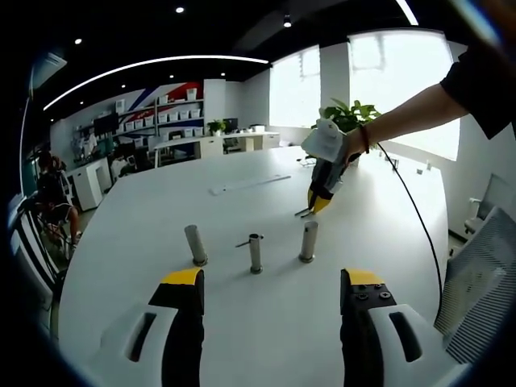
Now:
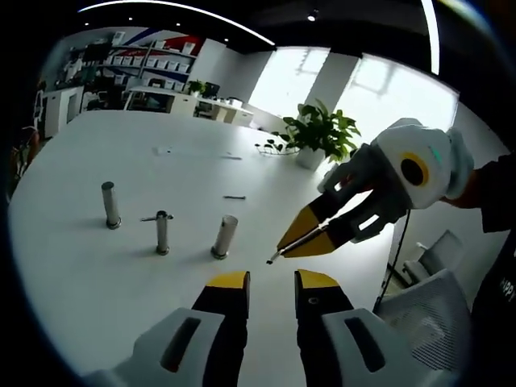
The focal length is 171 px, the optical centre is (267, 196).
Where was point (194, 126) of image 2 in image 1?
[233, 162]
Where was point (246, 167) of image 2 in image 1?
[298, 182]
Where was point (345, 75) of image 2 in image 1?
[344, 64]
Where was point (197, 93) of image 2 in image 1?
[219, 131]
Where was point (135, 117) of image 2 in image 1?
[172, 170]
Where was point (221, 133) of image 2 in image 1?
[260, 160]
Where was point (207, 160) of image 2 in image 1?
[262, 187]
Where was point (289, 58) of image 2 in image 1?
[287, 69]
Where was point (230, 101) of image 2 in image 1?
[252, 129]
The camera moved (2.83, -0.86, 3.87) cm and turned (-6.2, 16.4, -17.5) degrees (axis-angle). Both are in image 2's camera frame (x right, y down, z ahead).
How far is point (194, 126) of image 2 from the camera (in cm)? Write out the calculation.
Match in image 1: (233, 162)
Lens distortion: too large to triangulate
Estimated depth ~ 72.2 cm
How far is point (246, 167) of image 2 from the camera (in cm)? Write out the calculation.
Match in image 1: (298, 182)
Lens distortion: small
With the camera's turn undone = (298, 182) rotated by (6.2, -16.4, 17.5) degrees = (255, 166)
Disparity in x = 255 - 246 = 9 px, too small to triangulate
Estimated depth ~ 53.9 cm
